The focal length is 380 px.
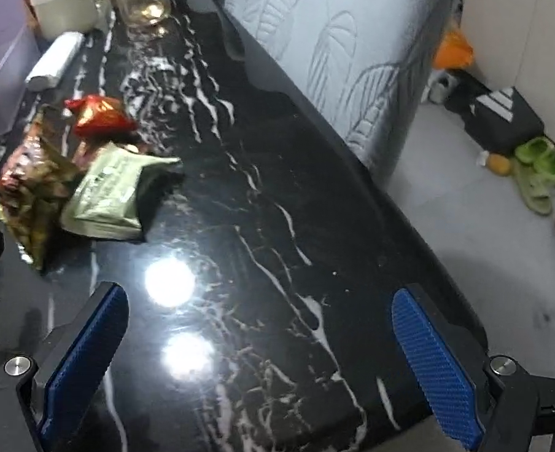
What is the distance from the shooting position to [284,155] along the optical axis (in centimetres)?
26.0

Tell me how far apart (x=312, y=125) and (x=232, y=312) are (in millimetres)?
161

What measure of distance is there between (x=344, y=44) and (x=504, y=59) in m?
1.416

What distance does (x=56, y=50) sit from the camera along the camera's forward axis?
386 mm

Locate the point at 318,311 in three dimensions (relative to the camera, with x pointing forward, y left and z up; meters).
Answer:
(0.186, -0.020, -0.043)

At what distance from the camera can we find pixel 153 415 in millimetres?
154

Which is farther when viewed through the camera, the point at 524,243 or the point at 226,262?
the point at 524,243

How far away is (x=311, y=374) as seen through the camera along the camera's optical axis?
6.53 inches

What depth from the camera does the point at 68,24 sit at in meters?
0.422

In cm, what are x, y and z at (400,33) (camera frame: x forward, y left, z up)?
(24.0, -9.2, 13.7)

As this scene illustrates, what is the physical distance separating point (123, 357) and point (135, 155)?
0.137m

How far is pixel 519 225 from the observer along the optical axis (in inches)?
42.39

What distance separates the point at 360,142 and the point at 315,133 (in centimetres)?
5.3

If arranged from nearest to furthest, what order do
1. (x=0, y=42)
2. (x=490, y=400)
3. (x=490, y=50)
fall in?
(x=490, y=400) < (x=0, y=42) < (x=490, y=50)

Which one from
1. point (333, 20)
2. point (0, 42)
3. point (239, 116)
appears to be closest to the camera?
point (239, 116)

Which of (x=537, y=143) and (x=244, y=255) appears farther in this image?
(x=537, y=143)

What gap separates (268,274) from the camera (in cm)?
20.1

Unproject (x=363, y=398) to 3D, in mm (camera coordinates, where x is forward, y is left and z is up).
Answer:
(156, -39, -79)

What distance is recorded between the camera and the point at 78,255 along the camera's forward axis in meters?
0.213

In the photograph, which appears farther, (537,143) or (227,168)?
(537,143)

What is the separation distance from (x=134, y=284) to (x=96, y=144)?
0.437 ft

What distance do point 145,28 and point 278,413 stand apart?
0.489m

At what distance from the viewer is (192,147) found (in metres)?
0.271
